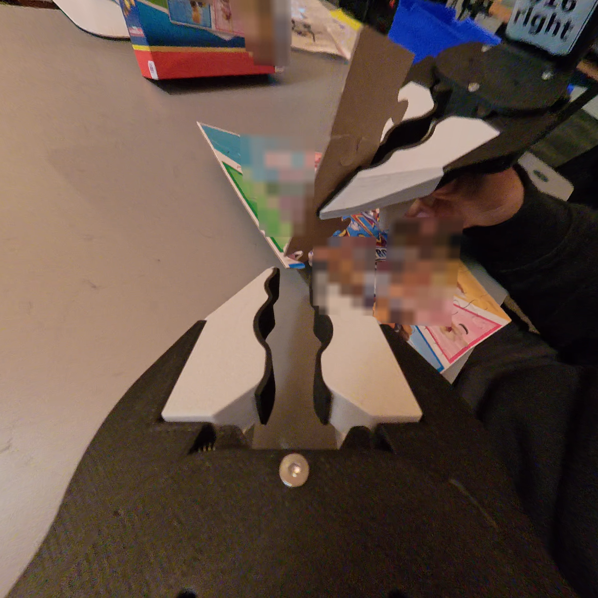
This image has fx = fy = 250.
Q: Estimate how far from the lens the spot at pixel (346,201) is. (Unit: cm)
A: 12.9 centimetres, roughly.
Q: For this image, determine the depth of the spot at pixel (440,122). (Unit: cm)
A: 13.7 centimetres or so.
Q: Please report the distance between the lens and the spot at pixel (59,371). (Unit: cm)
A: The camera is 13.4 centimetres from the spot at pixel (59,371).
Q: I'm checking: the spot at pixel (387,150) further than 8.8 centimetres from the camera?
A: yep
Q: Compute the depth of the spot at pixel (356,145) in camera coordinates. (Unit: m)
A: 0.117 metres, roughly.
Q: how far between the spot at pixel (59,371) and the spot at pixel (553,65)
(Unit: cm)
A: About 32.5 centimetres.
